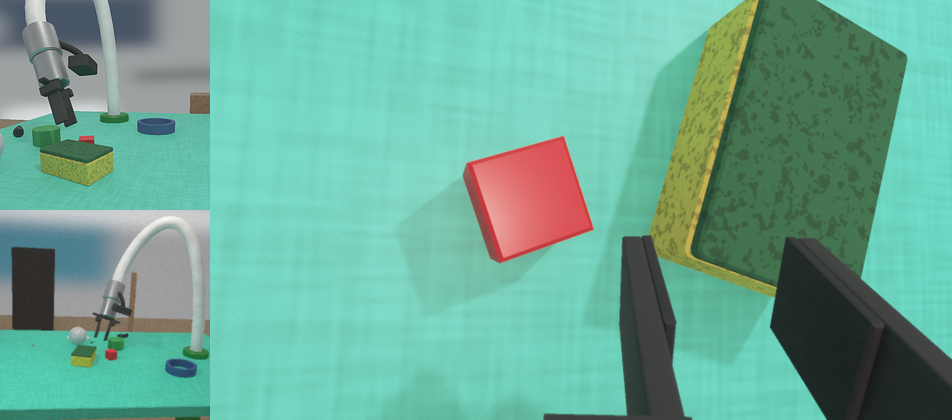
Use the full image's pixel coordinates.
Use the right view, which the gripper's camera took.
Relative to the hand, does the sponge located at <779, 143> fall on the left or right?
right

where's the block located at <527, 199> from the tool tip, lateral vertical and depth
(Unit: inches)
left: 1.8, up: 0.4, forward: 1.0

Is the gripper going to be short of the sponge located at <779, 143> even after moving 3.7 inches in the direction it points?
no

